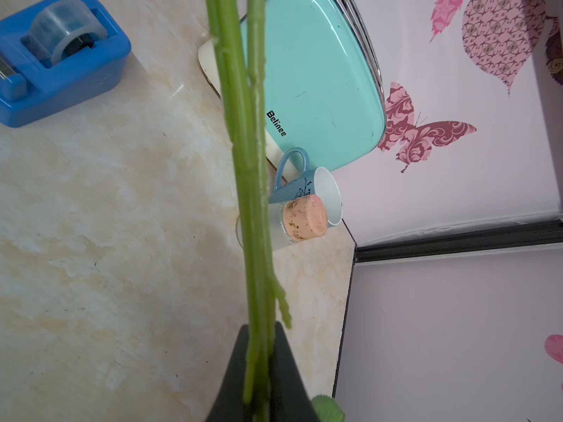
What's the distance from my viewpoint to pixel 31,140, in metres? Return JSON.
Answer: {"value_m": 0.174}
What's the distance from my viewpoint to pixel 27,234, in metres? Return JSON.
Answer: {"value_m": 0.162}
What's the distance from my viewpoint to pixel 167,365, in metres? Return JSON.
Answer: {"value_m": 0.222}
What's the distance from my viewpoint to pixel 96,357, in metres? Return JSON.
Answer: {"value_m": 0.181}
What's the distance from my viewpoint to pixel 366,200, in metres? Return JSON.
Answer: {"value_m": 0.647}
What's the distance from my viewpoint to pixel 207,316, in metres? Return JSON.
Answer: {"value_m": 0.266}
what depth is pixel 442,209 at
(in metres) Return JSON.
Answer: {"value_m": 0.596}
